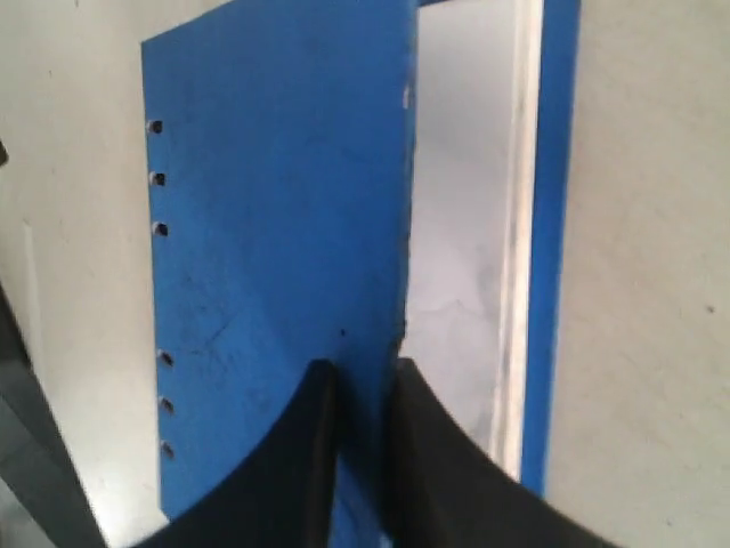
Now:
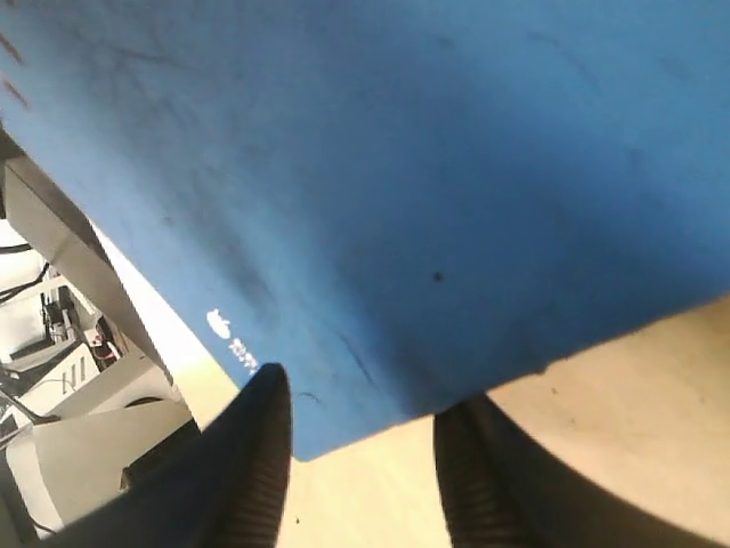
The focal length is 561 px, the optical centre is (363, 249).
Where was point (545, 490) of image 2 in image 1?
on the gripper
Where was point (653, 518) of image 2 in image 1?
on the gripper
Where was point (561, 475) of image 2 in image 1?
on the gripper
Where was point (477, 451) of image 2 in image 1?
on the gripper
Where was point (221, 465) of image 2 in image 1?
on the gripper
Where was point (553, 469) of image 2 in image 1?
on the gripper
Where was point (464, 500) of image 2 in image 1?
on the gripper
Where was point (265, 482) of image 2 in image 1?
on the gripper
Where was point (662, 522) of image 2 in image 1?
on the gripper
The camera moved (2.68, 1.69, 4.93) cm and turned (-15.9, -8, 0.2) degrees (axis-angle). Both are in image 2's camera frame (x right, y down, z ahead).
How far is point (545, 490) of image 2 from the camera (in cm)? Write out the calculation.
Same point in image 1: it moves with the camera, so can't triangulate
Depth ≈ 7.1 cm
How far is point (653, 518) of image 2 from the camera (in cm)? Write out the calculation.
Same point in image 1: it moves with the camera, so can't triangulate
Depth ≈ 6.5 cm
